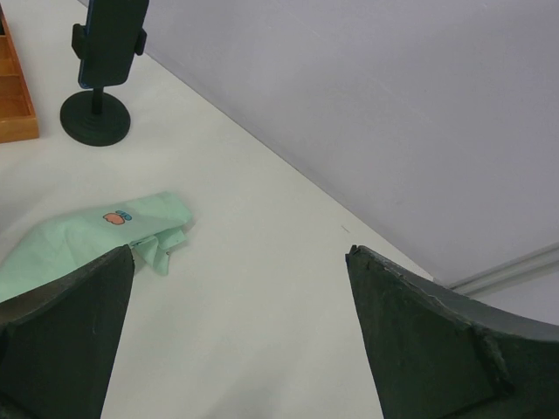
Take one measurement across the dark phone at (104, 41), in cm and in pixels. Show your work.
Physical span ≈ 7.0 cm
Edges: (84, 37), (136, 48)
Span in pixels = sqrt((136 - 84)^2 + (48 - 37)^2) = 53 px
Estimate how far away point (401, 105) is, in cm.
58.5
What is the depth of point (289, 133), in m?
0.730
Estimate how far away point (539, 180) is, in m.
0.548
